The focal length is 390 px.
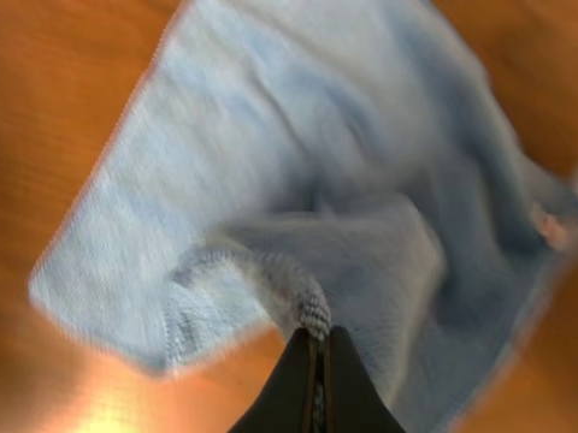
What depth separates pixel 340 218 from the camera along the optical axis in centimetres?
22.3

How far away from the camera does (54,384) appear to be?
21.2 centimetres

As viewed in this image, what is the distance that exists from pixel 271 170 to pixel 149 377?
0.431 feet

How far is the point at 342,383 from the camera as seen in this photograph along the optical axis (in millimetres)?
65

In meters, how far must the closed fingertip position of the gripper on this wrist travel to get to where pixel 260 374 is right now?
0.138

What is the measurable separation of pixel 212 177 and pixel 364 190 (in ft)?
0.291

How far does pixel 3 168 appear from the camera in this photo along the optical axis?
220 millimetres

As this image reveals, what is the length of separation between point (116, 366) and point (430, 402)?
0.579 ft

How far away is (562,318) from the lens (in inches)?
9.31

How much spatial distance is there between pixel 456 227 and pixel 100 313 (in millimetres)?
207

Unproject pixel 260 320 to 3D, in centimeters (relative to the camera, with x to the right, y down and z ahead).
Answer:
(-1.5, 5.8, 21.9)

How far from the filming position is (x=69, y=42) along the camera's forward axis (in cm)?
22.9

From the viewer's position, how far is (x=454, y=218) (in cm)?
23.1

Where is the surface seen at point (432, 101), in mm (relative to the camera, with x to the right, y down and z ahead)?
(91, -72, 239)

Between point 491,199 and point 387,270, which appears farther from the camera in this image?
point 491,199

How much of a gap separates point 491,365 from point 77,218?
0.252 m

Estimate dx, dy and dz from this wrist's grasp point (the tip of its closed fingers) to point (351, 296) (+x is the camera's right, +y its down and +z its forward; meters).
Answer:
(0.026, 0.008, 0.109)

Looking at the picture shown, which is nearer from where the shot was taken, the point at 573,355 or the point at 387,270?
the point at 387,270

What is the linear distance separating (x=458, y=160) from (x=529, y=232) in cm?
6.4

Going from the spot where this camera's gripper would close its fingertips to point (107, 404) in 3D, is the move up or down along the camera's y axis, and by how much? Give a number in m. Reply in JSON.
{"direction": "down", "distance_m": 0.065}

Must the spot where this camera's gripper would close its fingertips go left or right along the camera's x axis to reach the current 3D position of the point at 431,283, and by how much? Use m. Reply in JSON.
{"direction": "right", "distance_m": 0.078}

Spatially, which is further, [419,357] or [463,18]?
[463,18]

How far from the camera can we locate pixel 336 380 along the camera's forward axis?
0.215 ft

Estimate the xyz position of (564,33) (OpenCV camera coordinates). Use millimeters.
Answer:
(193, -129, 257)

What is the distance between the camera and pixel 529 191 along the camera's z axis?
235 millimetres
